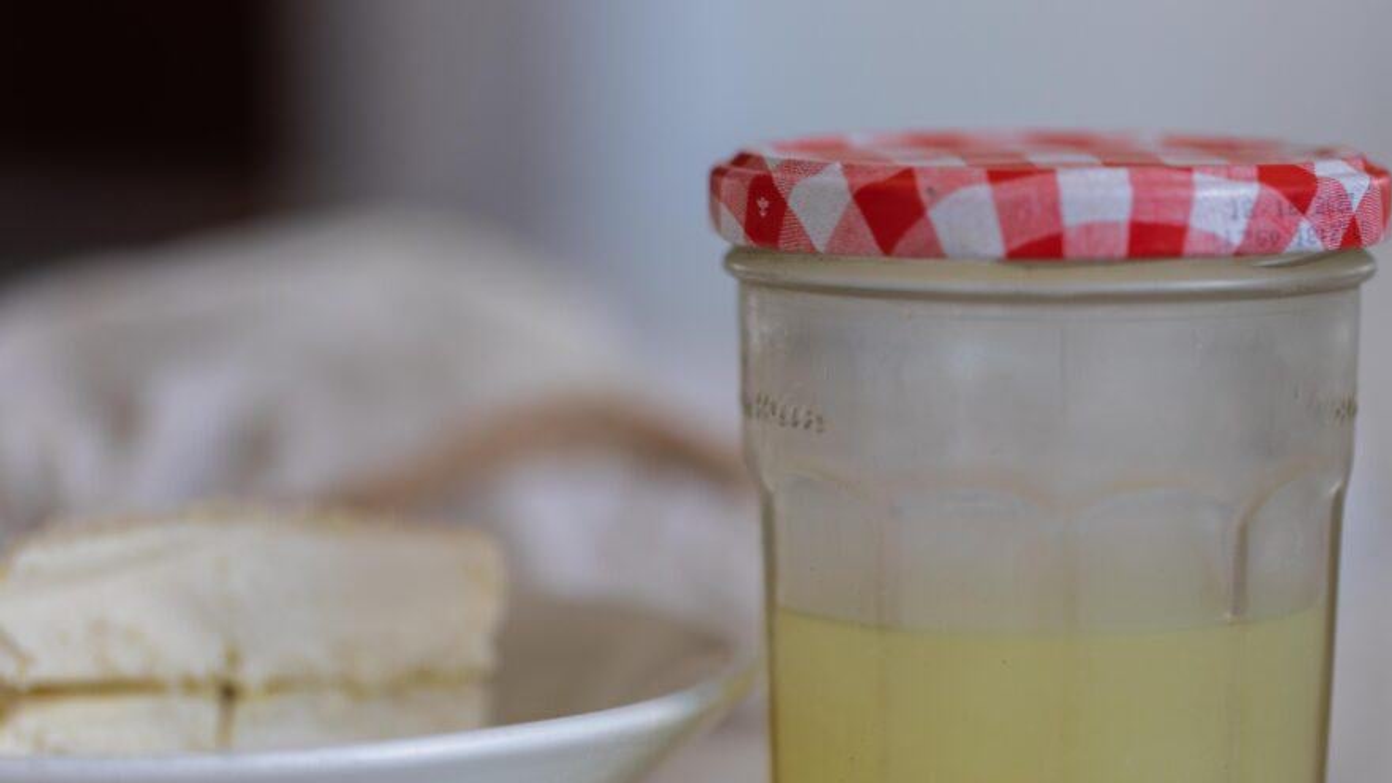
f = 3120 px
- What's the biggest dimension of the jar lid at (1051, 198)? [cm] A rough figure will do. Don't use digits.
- Eight centimetres.
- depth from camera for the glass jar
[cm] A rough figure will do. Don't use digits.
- Thirty-nine centimetres.
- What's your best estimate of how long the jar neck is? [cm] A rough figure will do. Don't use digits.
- Eight centimetres.
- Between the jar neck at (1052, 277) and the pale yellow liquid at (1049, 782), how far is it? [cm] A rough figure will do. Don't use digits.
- Six centimetres.
